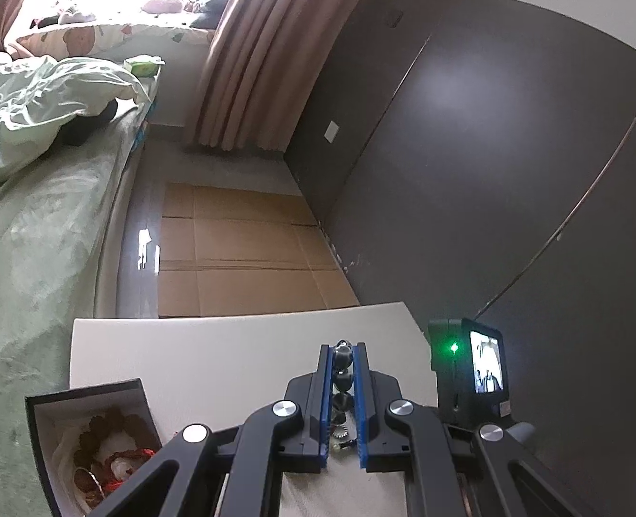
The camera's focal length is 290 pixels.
the depth at the spot at (561, 269)?
Around 471 millimeters
The spot at (126, 260) or the spot at (265, 373): which one is nearer the camera?
The spot at (265, 373)
Compute the depth of the spot at (370, 231) in camera coordinates.
Around 1042 millimeters
Tell me which of the spot at (464, 65) and the spot at (490, 48) is more distant from the lens.
The spot at (464, 65)
How far away does the spot at (460, 111) sit from the point where this was shot?
Around 700 millimeters
Give me the direct distance from the spot at (490, 48) to the spot at (126, 260).
Around 1287 millimeters
